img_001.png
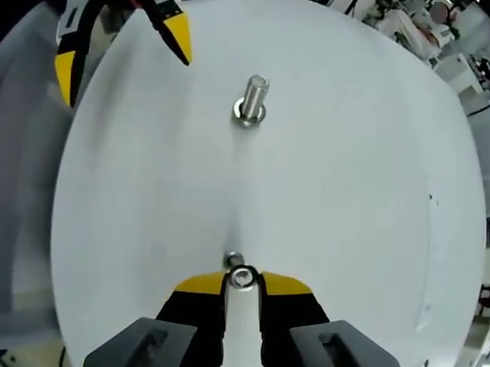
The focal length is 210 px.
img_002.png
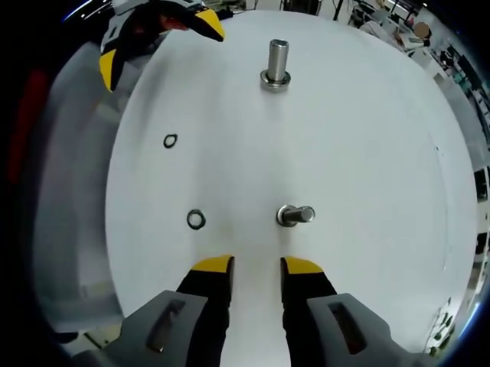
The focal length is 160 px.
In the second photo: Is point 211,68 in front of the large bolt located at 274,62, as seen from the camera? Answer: No.
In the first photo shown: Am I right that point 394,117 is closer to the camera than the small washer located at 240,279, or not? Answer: No.
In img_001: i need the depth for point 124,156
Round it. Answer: About 0.20 m.
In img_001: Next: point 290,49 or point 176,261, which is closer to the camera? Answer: Point 176,261.
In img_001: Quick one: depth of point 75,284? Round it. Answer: About 0.16 m.
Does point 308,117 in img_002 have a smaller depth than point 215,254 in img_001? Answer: Yes.
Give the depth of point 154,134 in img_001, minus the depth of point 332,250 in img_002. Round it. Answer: 0.08 m.
